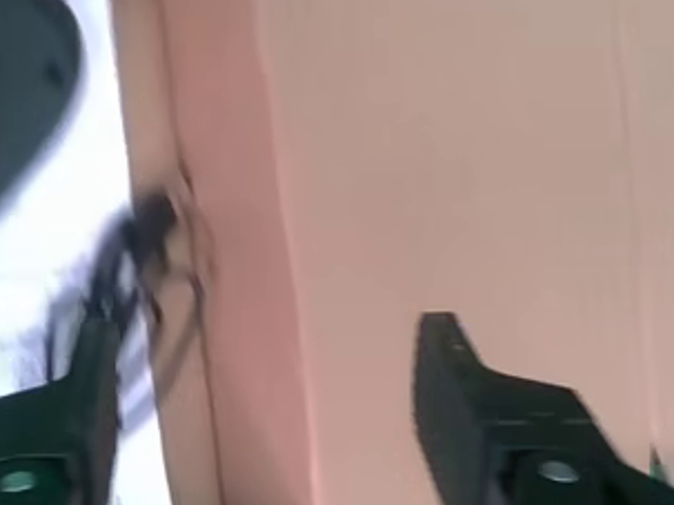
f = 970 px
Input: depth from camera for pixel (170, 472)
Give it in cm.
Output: 33.7 centimetres
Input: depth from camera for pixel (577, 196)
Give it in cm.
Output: 39.8 centimetres
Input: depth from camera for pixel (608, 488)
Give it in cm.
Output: 12.1 centimetres
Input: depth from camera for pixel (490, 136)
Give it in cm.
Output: 37.2 centimetres
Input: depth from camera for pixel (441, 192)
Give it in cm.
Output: 35.5 centimetres
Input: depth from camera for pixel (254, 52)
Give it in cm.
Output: 31.9 centimetres
